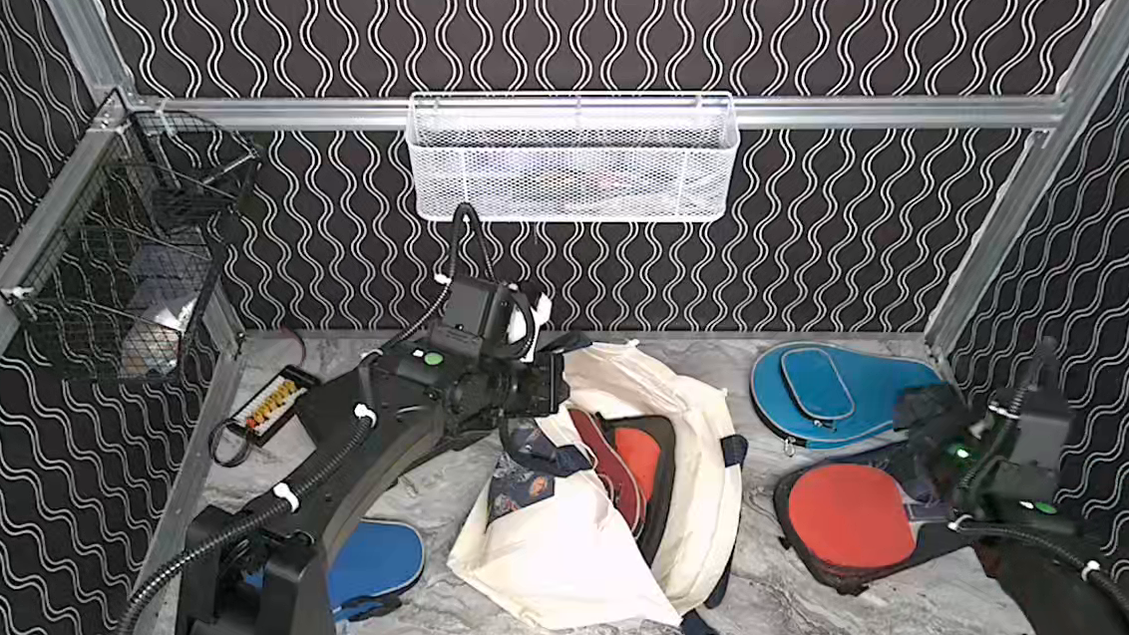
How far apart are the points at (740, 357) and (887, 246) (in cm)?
27.3
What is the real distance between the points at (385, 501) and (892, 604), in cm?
67.8
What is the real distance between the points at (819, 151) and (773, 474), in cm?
45.1
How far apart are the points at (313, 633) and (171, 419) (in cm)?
71.8
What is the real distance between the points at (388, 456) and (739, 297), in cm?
80.9
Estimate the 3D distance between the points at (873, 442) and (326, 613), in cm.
85.7
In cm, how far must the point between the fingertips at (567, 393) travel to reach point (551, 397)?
11.2
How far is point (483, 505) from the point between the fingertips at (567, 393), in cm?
19.3
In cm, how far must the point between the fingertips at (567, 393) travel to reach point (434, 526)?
28.3
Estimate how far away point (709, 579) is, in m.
0.841
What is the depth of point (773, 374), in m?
1.139
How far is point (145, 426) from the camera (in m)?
1.023
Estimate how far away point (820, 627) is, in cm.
91.8
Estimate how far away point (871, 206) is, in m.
1.086
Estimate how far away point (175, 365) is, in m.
0.780
